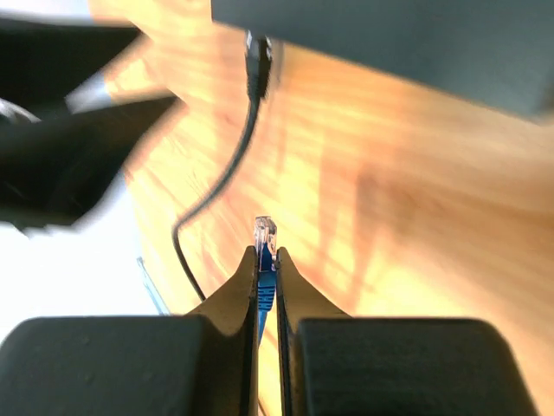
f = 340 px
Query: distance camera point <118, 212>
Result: 75.7 cm from the camera.
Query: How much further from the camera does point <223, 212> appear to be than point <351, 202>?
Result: Roughly 13.9 cm farther from the camera.
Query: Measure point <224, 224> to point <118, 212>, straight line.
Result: I get 54.8 cm.
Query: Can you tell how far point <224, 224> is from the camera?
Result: 30.5 cm.
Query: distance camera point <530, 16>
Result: It's 6.3 cm away.
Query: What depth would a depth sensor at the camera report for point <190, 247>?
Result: Its depth is about 42.2 cm.
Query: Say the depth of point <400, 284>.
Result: Maybe 14.8 cm.
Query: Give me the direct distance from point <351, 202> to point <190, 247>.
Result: Roughly 30.2 cm in a straight line.
